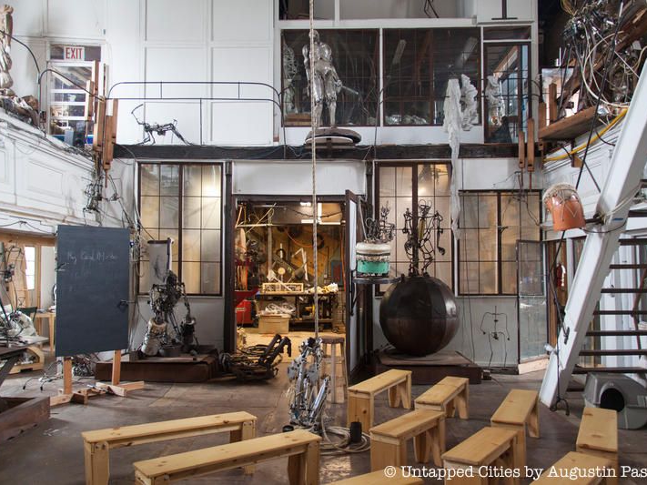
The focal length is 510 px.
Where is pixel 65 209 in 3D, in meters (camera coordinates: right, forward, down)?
(-3.93, 7.83, -0.50)

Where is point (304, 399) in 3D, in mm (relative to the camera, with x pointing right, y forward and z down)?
(-177, 4742, 1457)

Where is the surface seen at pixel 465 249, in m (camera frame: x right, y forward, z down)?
(2.52, 9.08, 0.13)

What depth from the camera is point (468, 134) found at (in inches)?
368

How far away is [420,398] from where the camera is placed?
187 inches

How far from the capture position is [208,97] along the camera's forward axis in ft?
31.3

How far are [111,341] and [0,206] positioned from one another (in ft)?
7.16

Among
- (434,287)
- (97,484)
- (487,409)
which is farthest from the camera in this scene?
(434,287)

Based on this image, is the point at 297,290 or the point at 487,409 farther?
the point at 297,290

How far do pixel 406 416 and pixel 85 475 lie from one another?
2.69 m

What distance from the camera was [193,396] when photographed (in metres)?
6.81

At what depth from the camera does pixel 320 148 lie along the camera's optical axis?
900cm

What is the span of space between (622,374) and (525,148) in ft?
13.9

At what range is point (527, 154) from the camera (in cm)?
882

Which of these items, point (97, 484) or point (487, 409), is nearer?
point (97, 484)

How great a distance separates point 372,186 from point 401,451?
5.99 m

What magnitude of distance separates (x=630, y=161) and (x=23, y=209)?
23.0 ft

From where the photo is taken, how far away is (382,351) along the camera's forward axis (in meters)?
8.28

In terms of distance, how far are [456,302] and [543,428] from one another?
10.2 ft

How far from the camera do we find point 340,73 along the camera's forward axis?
971cm

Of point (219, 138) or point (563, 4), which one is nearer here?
point (563, 4)

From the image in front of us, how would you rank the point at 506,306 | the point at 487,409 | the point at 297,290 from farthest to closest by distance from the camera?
the point at 297,290 > the point at 506,306 > the point at 487,409

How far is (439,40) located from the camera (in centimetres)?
951
